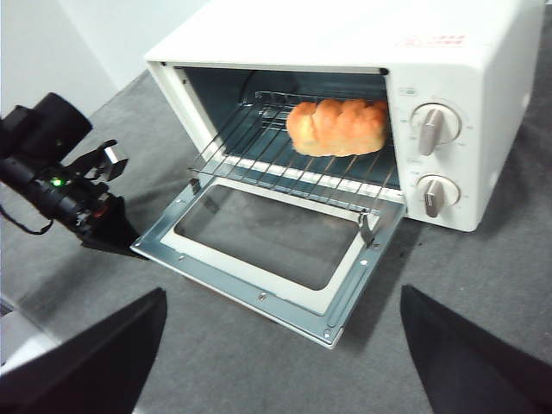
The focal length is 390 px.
**Question:** What's the approach-axis offset to the bread at (332, 127) from the fingertips, in millimetres?
**Answer:** 293 mm

**Question:** Is the oven at (277, 228) less than 700 mm from the gripper's fingertips? Answer yes or no.
**Answer:** yes

**Question:** For alignment with the bread at (332, 127), how should the TCP move across and up or down in its own frame, in millimetres?
**Answer:** 50 mm to the right, 4 mm up

